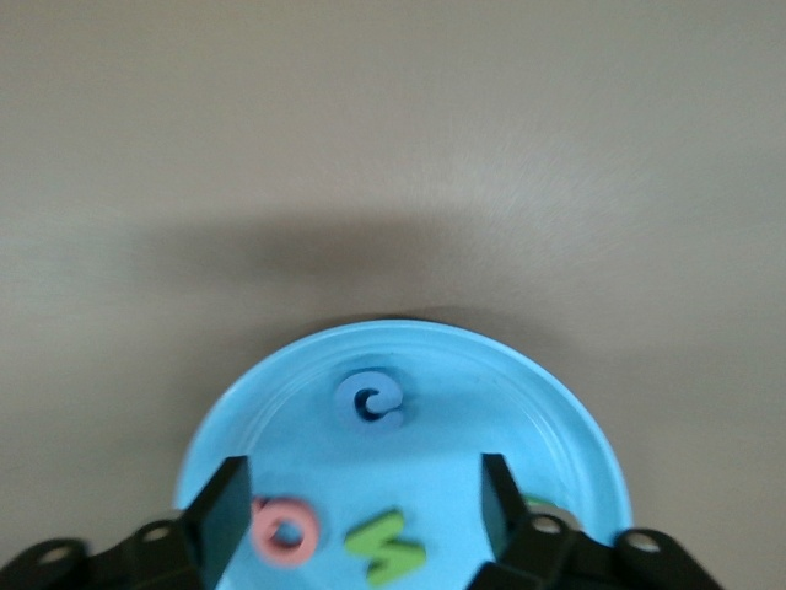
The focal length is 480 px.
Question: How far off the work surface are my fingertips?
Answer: 2.5in

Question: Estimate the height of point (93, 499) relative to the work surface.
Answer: 0.0in

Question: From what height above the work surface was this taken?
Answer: 8.6in

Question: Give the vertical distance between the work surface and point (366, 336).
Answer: 0.6in

